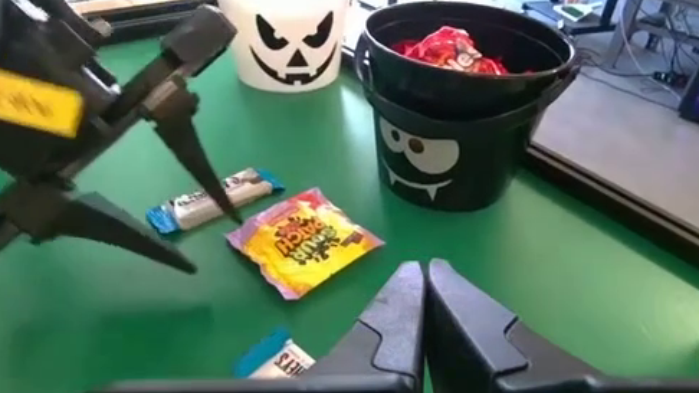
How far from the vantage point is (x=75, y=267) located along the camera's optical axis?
0.295m

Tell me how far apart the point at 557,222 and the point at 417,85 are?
0.154 m

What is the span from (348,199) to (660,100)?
282.1 cm

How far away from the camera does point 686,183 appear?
6.150 feet

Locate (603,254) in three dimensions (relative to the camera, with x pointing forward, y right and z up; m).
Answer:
(0.314, 0.178, -0.040)

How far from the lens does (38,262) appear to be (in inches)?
11.70

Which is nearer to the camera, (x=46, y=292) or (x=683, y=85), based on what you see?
(x=46, y=292)

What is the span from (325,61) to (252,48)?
73 mm

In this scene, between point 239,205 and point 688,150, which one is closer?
point 239,205

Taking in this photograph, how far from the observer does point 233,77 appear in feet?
1.693

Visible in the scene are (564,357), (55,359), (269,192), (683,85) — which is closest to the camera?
(564,357)

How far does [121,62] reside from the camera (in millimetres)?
536

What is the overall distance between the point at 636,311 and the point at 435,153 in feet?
0.525

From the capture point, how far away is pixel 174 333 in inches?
10.16

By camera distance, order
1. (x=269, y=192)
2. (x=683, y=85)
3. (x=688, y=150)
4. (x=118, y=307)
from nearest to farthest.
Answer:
1. (x=118, y=307)
2. (x=269, y=192)
3. (x=688, y=150)
4. (x=683, y=85)

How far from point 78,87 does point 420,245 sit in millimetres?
214

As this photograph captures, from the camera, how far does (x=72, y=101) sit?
0.602ft

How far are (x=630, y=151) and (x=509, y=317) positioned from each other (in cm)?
237.1

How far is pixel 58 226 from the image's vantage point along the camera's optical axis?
232 millimetres

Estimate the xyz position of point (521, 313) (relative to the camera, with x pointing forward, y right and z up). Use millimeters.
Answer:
(273, 104, -70)

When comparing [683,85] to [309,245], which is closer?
[309,245]

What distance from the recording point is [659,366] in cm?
24.5

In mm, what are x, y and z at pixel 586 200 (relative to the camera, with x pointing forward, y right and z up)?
(356, 188, -3)
